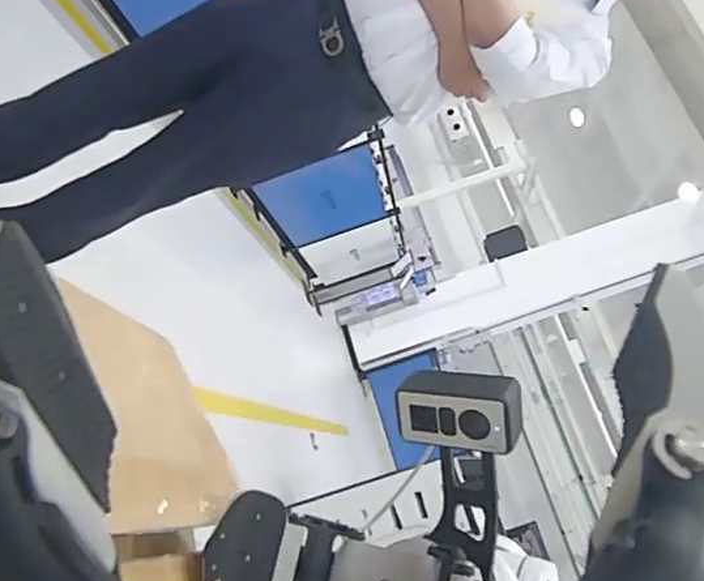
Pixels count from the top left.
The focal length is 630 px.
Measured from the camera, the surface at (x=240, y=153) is 46 inches away.
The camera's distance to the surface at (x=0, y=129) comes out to 46 inches.
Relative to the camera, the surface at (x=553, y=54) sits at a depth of 41 inches.
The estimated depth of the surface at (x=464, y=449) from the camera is 14 inches.
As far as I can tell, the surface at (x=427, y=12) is 41 inches from the camera.
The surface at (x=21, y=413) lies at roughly 3 inches from the camera.
